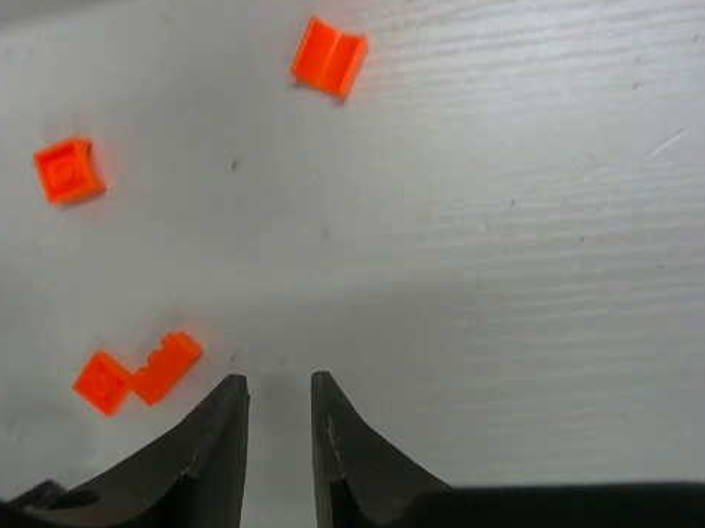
(1) When the orange two-stud lego at pixel (328, 62) and the small orange lego at pixel (68, 177) are slid together sideways, which edge of the small orange lego at pixel (68, 177) makes contact, left or right?
Solution: right
(2) Is a rightward move in the image the correct choice for getting from the orange two-stud lego at pixel (328, 62) to the small orange lego at pixel (68, 177)?
Solution: no
